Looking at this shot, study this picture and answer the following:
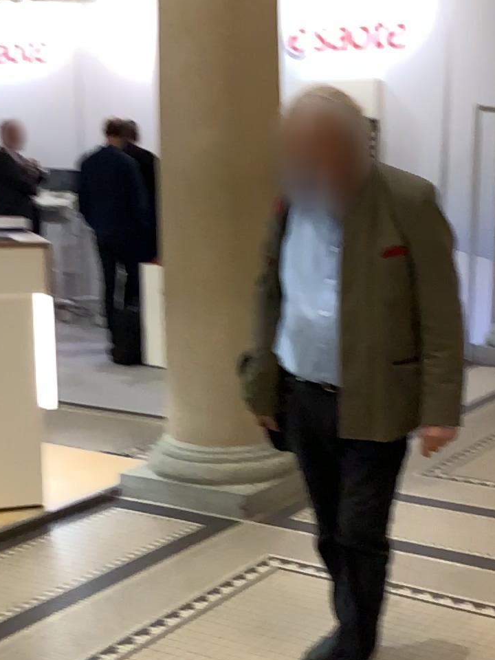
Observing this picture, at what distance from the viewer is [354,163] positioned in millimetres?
2859

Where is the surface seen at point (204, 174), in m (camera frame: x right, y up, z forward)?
(-0.18, 0.65, 4.72)

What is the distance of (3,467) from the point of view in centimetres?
474

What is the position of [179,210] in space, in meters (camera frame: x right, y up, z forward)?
(-0.29, 0.51, 4.79)

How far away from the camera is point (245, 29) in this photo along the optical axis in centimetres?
470

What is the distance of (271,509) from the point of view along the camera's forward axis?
4.71 meters

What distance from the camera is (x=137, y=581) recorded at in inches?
157

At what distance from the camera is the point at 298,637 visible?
11.4 ft

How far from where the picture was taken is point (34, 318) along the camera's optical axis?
4.68 meters

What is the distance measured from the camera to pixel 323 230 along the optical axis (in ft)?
9.58

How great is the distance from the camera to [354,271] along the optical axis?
2860 millimetres
